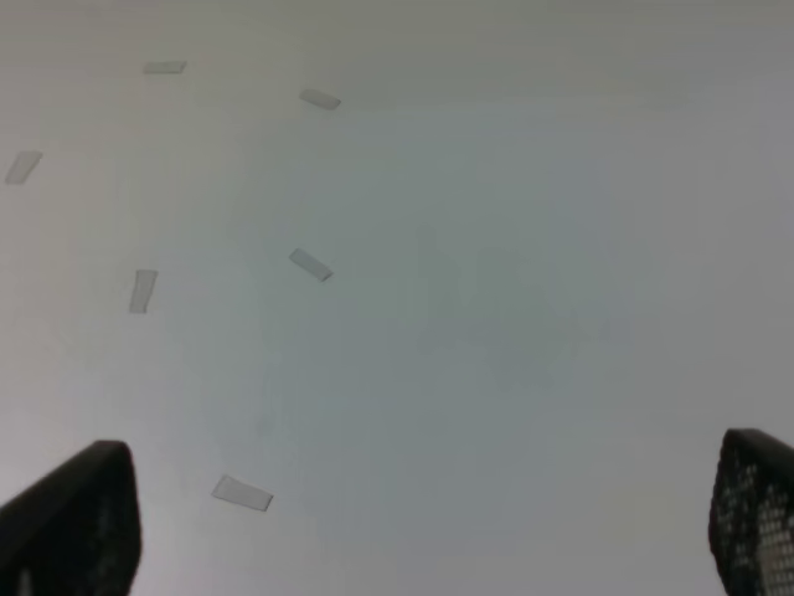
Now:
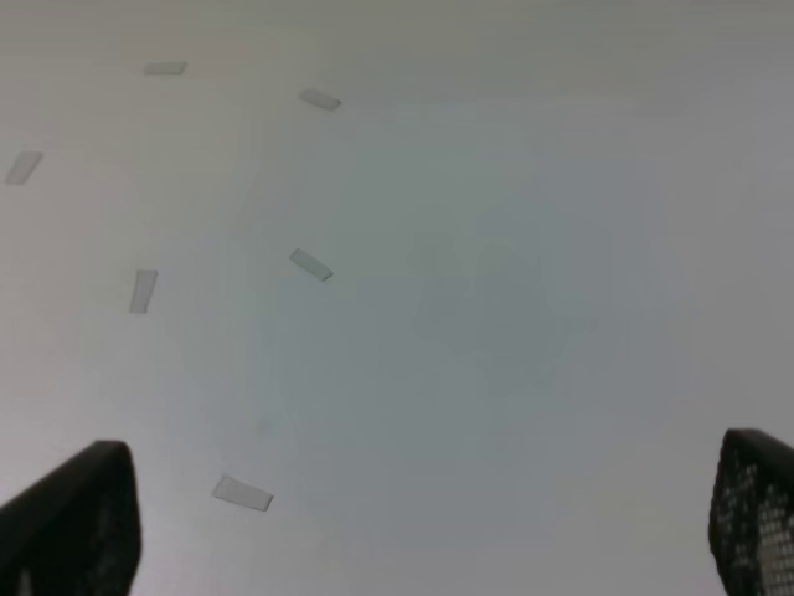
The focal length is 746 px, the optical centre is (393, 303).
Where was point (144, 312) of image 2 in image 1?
[143, 312]
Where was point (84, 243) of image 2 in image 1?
[84, 243]
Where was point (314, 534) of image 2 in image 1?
[313, 534]
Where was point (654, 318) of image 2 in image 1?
[654, 318]
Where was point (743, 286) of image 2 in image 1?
[744, 286]
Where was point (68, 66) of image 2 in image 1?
[68, 65]
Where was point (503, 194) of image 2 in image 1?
[503, 193]
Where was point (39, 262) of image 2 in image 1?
[37, 262]
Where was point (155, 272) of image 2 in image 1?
[154, 272]
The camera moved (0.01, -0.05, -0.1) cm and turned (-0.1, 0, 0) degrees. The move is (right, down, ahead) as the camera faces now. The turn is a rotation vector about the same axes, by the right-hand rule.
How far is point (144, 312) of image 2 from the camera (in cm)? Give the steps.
Match in image 1: (143, 312)
Lens distortion: small
With the camera's turn undone = (143, 312) rotated by (0.1, 0, 0) degrees = (143, 311)
Disparity in x = 143 - 144 = -1 px, too small to triangulate
Estimated depth ≈ 44.2 cm
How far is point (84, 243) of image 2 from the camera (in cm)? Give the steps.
Match in image 1: (84, 243)
Lens distortion: small
With the camera's turn undone = (84, 243) rotated by (0.1, 0, 0) degrees = (84, 242)
Disparity in y = 242 - 243 = -1 px, too small to triangulate
Estimated depth ≈ 47.7 cm
